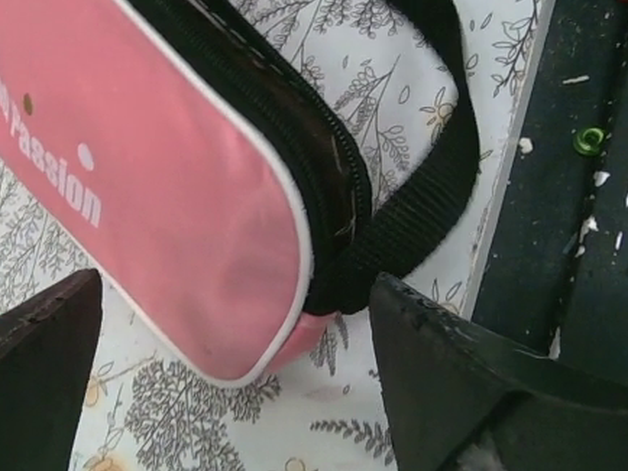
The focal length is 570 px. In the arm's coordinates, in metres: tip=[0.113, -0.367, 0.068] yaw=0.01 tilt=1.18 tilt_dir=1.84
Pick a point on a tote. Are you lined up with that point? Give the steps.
Tote: at (197, 168)
Going straight down, the gripper lands at: (262, 292)
Gap right in the picture ≈ -0.013 m
Gap up in the picture ≈ 0.035 m
Picture right, in the arm's axes = (cos(yaw), sin(yaw)) = (cos(0.01), sin(0.01)) = (1.000, 0.010)
Picture up, in the arm's axes = (-sin(yaw), cos(yaw)) = (-0.010, 1.000)
Move = gap right × picture right + gap up × picture up = -0.013 × (1.000, 0.010) + 0.035 × (-0.010, 1.000) = (-0.013, 0.035) m
Goal = tip + move = (0.113, -0.367) + (-0.013, 0.035) = (0.100, -0.332) m
Distance to move = √((-0.013)² + 0.035²) = 0.037 m
Lined up (within 0.02 m)? 0.037 ≥ 0.02, so no
